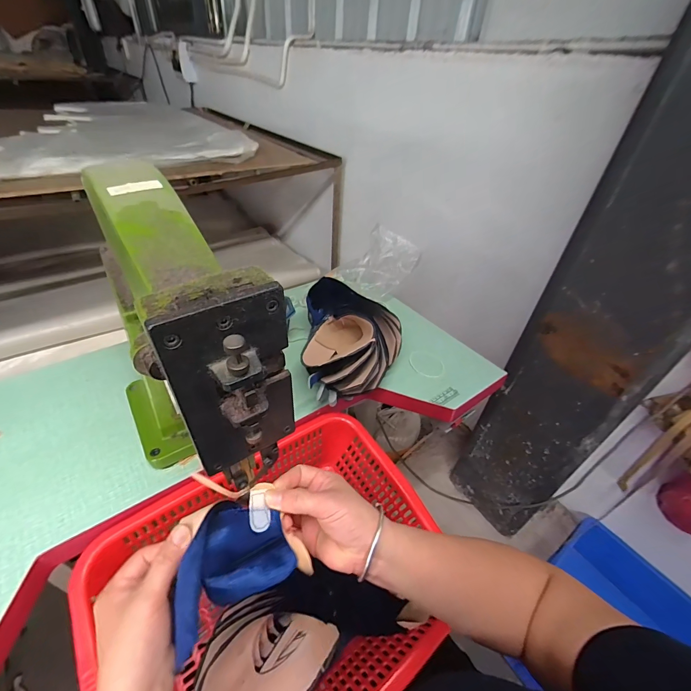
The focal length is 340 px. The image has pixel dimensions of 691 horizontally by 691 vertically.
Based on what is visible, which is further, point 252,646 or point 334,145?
point 334,145

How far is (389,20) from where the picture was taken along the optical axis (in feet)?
3.845

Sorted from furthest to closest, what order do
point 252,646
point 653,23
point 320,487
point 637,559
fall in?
point 637,559, point 653,23, point 252,646, point 320,487

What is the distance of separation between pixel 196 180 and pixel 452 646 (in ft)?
4.241

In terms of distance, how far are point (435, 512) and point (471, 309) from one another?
2.256 feet

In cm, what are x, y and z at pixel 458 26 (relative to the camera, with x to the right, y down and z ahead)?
(32.8, -92.9, 99.7)

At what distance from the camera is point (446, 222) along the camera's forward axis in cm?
116.9

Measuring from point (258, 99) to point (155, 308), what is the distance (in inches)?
78.61

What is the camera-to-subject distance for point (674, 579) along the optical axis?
93.1 centimetres

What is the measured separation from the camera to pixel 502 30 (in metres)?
0.856

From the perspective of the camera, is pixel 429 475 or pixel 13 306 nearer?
pixel 429 475

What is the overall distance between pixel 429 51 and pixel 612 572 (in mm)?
1630

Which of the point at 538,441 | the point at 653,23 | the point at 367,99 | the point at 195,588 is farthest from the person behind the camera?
the point at 367,99

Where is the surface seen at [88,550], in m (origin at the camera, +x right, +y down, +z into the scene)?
(-0.313, 0.250, 0.418)

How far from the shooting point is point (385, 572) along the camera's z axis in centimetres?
30.5

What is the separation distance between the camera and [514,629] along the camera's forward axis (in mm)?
311

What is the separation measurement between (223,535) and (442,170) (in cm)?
116.0

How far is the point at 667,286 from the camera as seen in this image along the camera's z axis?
59.0cm

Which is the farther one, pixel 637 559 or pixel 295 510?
pixel 637 559

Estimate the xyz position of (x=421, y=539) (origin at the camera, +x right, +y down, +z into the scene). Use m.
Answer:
(0.071, 0.181, 0.319)

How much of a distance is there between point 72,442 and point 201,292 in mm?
488

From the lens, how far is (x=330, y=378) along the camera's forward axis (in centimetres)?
53.2

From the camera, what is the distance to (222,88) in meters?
2.029
